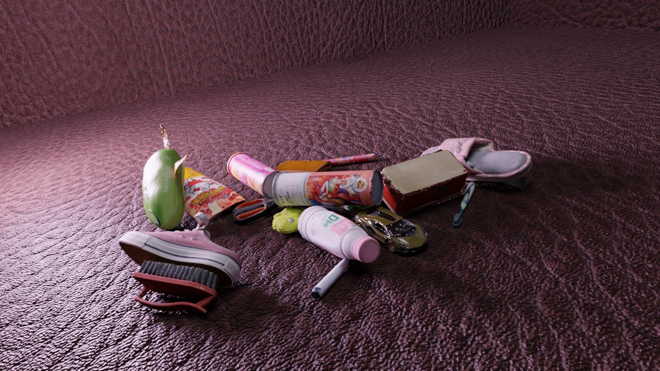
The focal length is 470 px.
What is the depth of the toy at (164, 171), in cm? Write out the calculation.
Edges: (164, 127), (159, 228)
True span across the view ≈ 22.6 cm
Span in the image = √((164 − 159)² + (228 − 127)²) = 101 px
Distance from the camera = focal length × true span ÷ span in the image = 470 × 22.6 ÷ 101 = 105.2 cm
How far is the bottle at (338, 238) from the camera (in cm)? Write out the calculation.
Edges: (300, 215), (378, 256)
True span across the view ≈ 14.8 cm
Span in the image = √((378 − 300)² + (256 − 215)²) = 88 px
Distance from the camera = focal length × true span ÷ span in the image = 470 × 14.8 ÷ 88 = 79.0 cm
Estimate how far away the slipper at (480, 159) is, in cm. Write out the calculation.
Edges: (420, 155), (530, 155)
True span across the view ≈ 23.8 cm
Span in the image = 530 − 420 = 110 px
Distance from the camera = focal length × true span ÷ span in the image = 470 × 23.8 ÷ 110 = 101.7 cm
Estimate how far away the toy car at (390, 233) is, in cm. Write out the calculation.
Edges: (356, 213), (424, 247)
True span across the view ≈ 13.6 cm
Span in the image = √((424 − 356)² + (247 − 213)²) = 76 px
Distance from the camera = focal length × true span ÷ span in the image = 470 × 13.6 ÷ 76 = 84.1 cm
